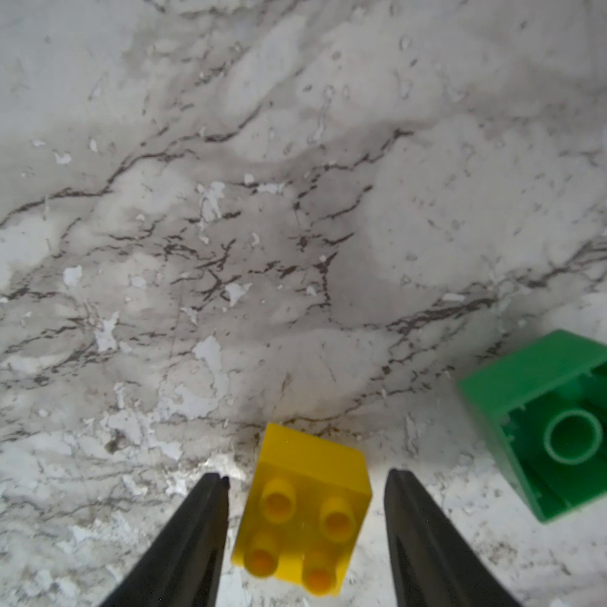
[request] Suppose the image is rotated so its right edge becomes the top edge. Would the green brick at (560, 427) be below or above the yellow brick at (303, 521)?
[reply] above
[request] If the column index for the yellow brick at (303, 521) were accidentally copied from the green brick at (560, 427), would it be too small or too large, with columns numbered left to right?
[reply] too large
